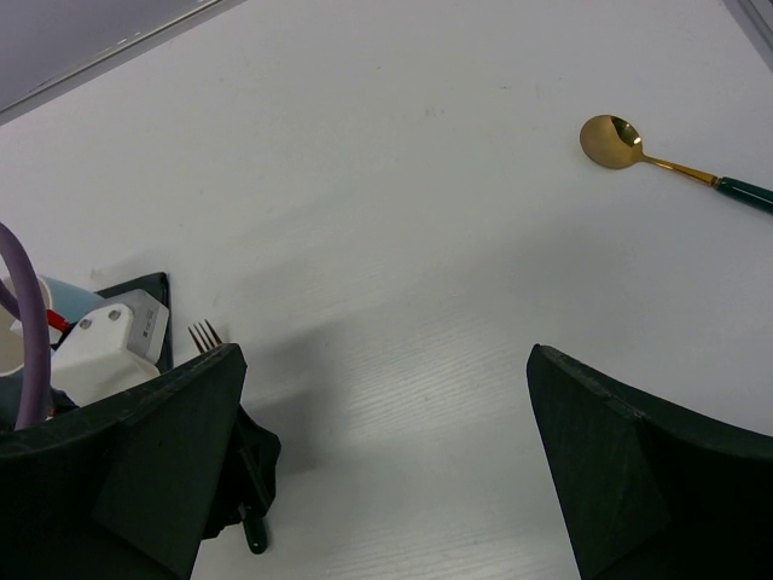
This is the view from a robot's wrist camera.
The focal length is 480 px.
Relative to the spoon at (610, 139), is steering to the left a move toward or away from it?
Away from
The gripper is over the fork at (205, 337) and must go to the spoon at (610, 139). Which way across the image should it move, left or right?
Right
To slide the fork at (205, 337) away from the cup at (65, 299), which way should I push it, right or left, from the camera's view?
Right
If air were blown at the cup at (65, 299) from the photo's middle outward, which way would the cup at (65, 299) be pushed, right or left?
Left
